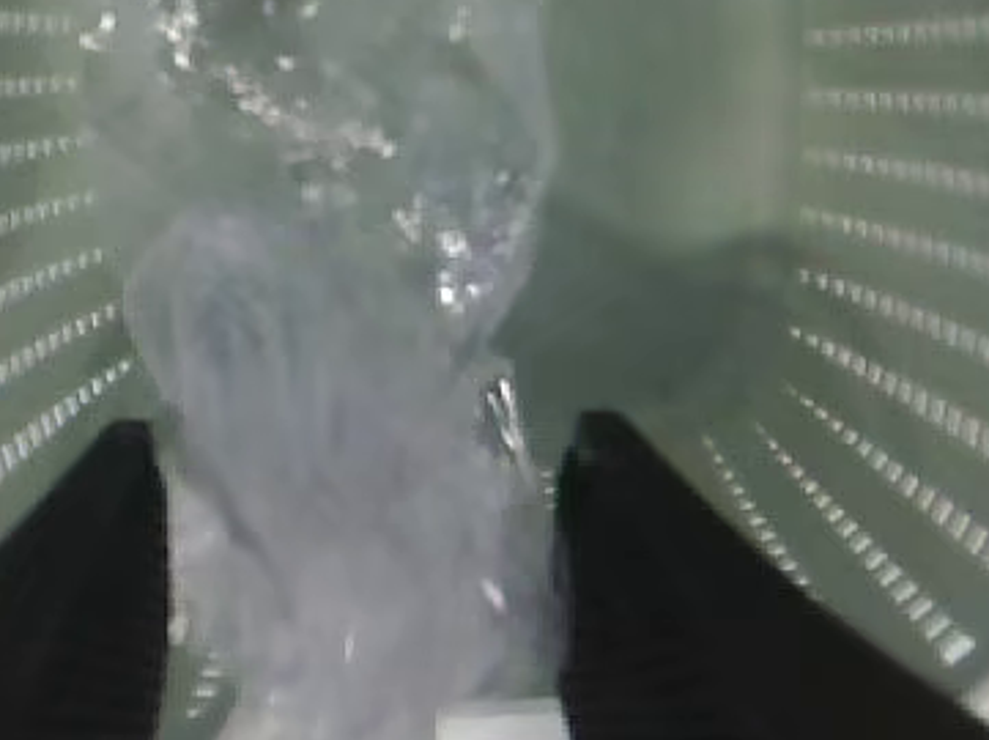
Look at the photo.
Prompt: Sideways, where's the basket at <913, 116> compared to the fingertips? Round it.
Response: Right by 0.09 meters.

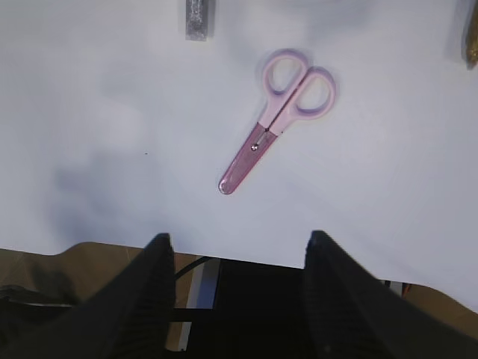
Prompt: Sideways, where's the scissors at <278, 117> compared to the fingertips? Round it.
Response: Right by 0.03 meters.

